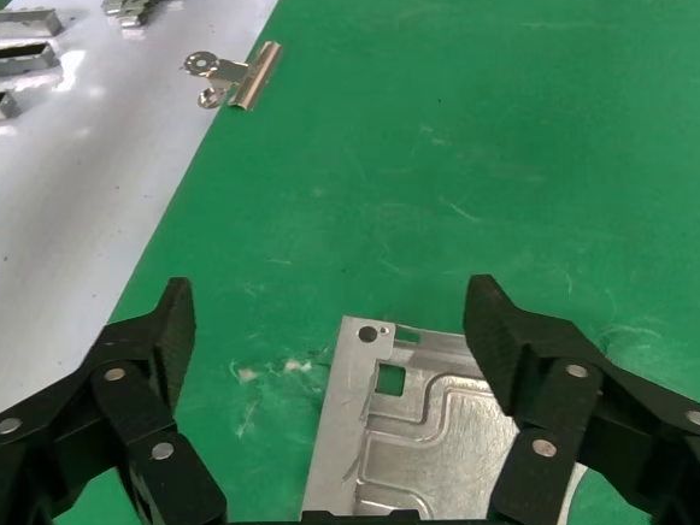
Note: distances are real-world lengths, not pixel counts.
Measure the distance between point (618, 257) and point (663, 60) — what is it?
0.17m

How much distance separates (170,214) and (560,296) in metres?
0.22

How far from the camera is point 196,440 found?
23.4 centimetres

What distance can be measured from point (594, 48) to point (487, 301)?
30.4 cm

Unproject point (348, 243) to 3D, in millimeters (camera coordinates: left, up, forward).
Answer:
(2, 10, 292)

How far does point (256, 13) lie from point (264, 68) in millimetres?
302

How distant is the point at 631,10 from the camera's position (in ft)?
1.29

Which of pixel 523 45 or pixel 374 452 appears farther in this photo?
pixel 523 45

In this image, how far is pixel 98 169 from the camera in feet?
1.61

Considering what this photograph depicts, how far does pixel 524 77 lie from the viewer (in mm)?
362

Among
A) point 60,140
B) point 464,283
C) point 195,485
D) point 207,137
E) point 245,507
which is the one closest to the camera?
point 195,485

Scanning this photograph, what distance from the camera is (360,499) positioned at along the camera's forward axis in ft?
0.71

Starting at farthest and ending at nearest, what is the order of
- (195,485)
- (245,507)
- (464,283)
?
(464,283)
(245,507)
(195,485)

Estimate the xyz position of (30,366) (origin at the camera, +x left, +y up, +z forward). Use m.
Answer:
(0.246, -0.080, 0.377)

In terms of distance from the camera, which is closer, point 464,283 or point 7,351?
point 464,283

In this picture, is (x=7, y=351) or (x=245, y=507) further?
(x=7, y=351)

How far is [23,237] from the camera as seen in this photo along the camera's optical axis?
449 millimetres

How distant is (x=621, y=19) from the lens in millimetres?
389

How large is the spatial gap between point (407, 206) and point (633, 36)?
0.698 feet

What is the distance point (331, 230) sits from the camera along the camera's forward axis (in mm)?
298

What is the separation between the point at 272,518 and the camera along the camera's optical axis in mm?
215

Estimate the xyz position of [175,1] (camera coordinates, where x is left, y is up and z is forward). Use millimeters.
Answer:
(226, 337, 657)
